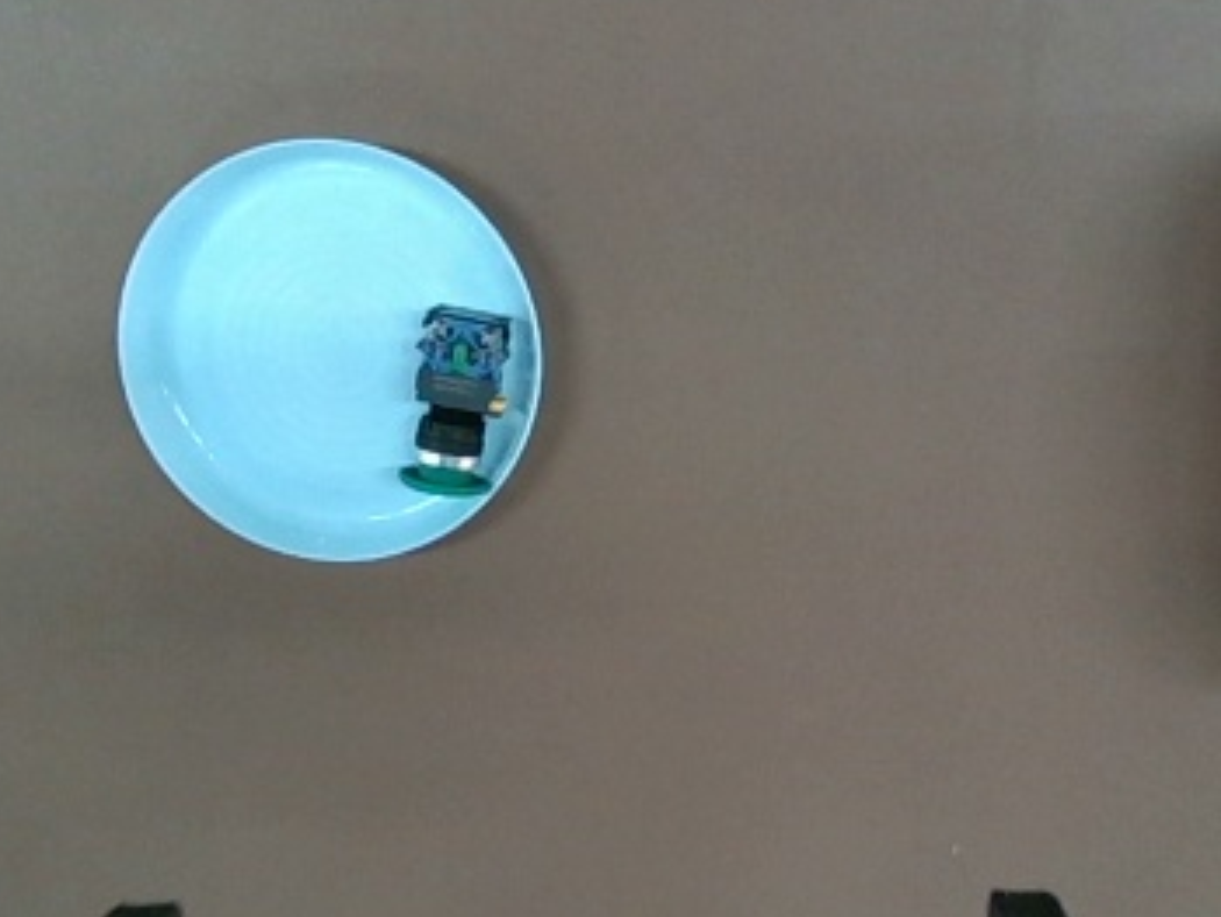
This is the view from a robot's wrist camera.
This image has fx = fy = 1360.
From the blue-and-green switch at <462, 395>, in which camera directions and by how much does the light blue plate at <273, 381> lie? Left/right, up/down, forward/back please.
[1] left 8.9 cm, up 0.7 cm, forward 3.2 cm
[2] right 8.9 cm, up 0.7 cm, forward 3.2 cm
1

Is the light blue plate at <273, 381> too wide for a 36 cm grip?
[1] Yes
[2] No
2

